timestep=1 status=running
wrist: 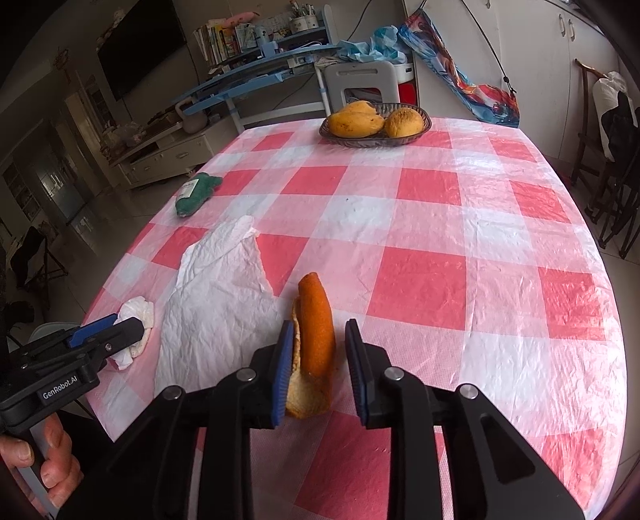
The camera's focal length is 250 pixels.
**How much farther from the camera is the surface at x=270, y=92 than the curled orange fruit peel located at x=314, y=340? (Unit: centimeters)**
109.0 cm.

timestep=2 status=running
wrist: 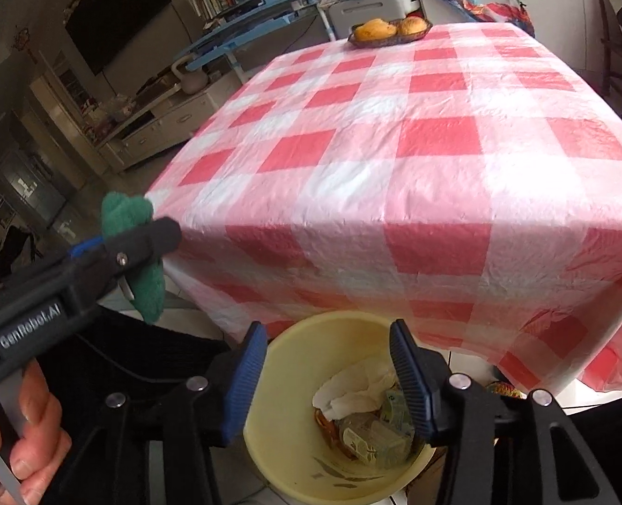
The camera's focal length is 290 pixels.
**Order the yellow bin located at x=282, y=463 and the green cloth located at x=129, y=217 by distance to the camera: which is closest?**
The green cloth.

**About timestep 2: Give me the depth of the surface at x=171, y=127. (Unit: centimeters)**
162.7 cm.

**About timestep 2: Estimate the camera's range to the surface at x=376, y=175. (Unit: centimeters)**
16.5 cm.

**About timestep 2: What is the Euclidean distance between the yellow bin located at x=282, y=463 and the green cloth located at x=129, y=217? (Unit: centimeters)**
29.8 cm.

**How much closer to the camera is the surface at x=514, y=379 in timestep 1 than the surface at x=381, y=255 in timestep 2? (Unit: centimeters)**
8.0 cm.

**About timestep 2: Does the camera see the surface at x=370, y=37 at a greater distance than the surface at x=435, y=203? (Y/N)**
Y.

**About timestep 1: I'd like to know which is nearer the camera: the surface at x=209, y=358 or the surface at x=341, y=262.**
The surface at x=209, y=358.

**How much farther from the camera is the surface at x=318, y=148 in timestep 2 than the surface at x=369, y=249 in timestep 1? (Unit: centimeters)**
5.0 cm.

